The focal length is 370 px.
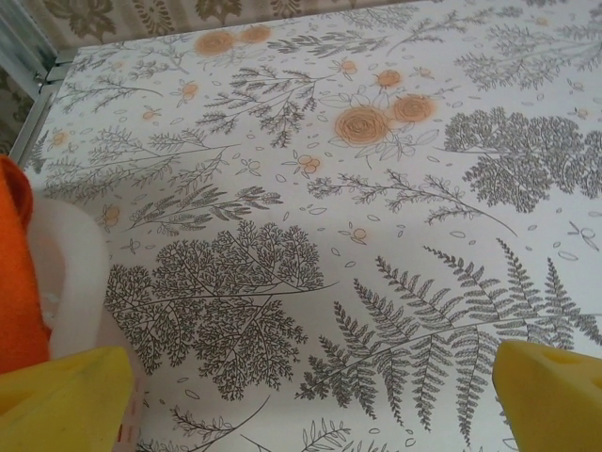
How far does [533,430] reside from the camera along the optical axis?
0.078m

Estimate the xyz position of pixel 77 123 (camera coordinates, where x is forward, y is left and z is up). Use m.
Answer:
(0.316, 0.198, 0.089)

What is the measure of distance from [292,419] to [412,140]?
196 millimetres

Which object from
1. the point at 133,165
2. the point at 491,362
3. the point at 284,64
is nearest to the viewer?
the point at 491,362

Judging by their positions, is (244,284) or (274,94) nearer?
(244,284)

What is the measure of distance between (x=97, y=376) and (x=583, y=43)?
15.24 inches

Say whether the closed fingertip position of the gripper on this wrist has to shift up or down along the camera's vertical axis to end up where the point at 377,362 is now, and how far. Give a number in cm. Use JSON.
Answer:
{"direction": "down", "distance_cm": 3.6}

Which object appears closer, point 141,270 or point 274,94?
point 141,270

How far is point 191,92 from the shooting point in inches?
12.55

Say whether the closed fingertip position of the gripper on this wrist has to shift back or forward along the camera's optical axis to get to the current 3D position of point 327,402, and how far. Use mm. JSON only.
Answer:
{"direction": "forward", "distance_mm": 90}

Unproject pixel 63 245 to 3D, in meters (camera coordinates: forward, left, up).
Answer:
(0.118, 0.078, -0.006)

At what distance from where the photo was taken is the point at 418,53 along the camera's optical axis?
31.0 cm

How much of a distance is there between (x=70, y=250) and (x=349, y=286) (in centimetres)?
14.2

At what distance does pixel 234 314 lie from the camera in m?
0.213

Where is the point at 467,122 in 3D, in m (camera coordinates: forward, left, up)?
(0.265, -0.118, 0.075)

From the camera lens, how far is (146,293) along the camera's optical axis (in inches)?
8.90

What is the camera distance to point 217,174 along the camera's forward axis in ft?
0.879

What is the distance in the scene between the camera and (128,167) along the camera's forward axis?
0.283 meters

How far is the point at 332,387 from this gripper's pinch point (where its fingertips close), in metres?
0.105

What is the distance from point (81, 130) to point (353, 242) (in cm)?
25.4

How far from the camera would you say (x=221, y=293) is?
8.68 inches

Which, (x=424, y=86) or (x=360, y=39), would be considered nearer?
(x=424, y=86)

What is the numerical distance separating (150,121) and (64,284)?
0.229m

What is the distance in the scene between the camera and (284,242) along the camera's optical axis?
0.233 metres

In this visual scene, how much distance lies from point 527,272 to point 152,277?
223mm

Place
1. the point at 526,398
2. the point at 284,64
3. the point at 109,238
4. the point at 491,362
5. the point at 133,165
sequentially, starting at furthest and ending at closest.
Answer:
the point at 284,64
the point at 133,165
the point at 109,238
the point at 491,362
the point at 526,398

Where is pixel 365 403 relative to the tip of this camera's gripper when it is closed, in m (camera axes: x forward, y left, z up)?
(0.088, -0.029, -0.054)
